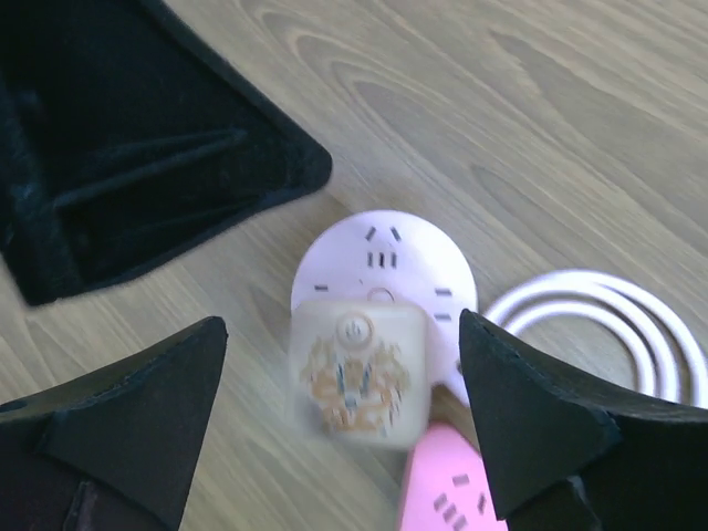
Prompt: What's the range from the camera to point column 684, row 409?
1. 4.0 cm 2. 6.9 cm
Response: 2. 6.9 cm

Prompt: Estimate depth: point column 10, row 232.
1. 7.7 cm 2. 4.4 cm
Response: 1. 7.7 cm

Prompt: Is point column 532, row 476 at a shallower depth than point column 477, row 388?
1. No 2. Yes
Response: 2. Yes

